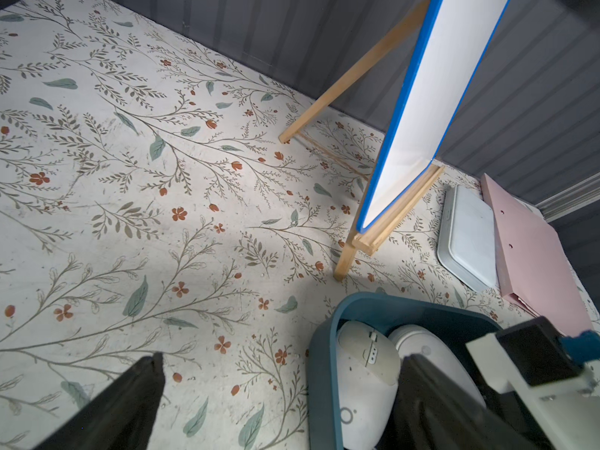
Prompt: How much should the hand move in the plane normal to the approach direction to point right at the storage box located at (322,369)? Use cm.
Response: 3.6 cm right, 10.3 cm down

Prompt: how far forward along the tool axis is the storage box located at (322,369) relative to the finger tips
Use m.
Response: 0.071 m

